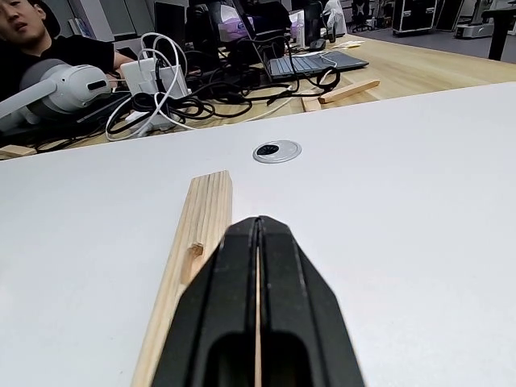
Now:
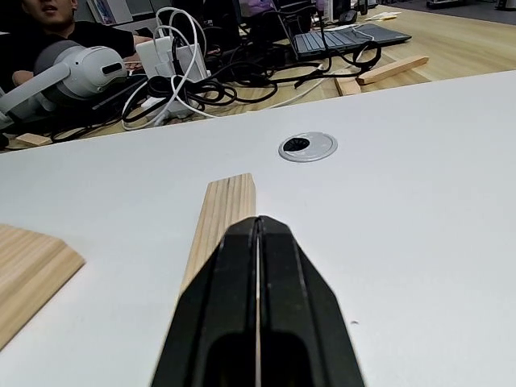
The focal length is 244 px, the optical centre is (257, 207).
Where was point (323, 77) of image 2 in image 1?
[291, 97]
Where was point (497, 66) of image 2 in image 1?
[436, 87]
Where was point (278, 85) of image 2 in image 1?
[252, 102]
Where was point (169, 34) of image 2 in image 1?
[153, 56]
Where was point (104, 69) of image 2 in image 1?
[89, 86]
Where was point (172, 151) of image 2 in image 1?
[156, 158]
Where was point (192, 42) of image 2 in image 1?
[174, 63]
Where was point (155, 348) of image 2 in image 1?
[145, 303]
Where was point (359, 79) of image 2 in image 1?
[321, 98]
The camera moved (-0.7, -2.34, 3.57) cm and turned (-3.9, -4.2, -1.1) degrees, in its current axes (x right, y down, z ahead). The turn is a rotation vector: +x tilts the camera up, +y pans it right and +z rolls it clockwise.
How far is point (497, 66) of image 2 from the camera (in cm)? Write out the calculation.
Same point in image 1: (436, 87)
Lens distortion: too large to triangulate
Estimated depth: about 33.5 cm
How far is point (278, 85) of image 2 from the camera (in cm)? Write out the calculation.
Same point in image 1: (252, 102)
Lens distortion: small
Corrected for the turn = (252, 102) rotated by (3.9, 4.2, 1.1) degrees = (272, 82)
Disparity in x = 272 - 278 = -6 px, too small to triangulate
Estimated depth: about 46.5 cm
